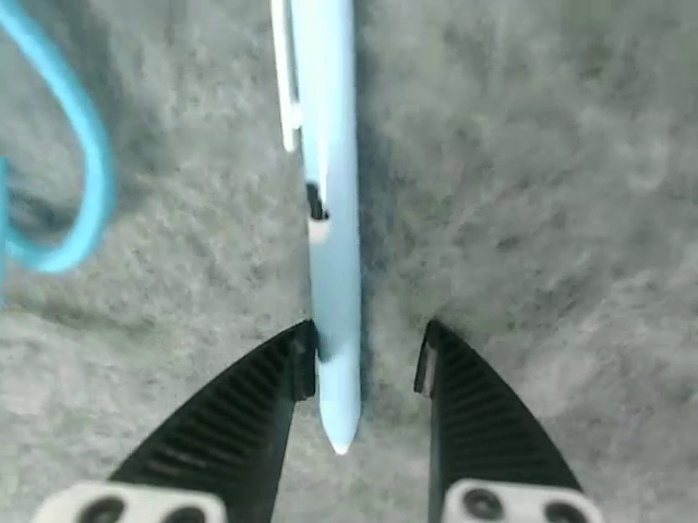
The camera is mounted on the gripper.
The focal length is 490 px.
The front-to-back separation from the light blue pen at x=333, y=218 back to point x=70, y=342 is three centimetres.
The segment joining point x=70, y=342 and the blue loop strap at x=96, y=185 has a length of six centimetres.
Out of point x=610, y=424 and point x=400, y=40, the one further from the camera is point x=610, y=424.
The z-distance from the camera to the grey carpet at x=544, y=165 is ten centimetres.
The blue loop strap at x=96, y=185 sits ten centimetres from the camera.
